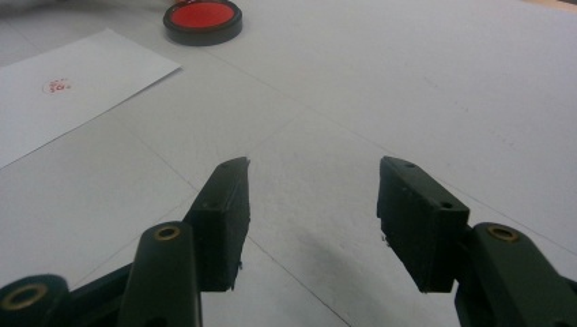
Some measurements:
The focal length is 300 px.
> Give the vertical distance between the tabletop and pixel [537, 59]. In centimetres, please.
Its height is 0.0 cm.
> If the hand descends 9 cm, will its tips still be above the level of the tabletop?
Nope
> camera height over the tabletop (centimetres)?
It's 12.7 cm up.
